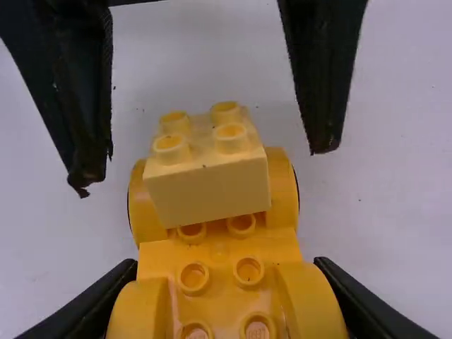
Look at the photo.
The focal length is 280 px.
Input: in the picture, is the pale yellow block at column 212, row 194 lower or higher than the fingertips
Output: higher
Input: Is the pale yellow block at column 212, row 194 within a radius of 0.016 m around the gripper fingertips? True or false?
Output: false
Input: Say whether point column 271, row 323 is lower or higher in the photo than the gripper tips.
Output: lower
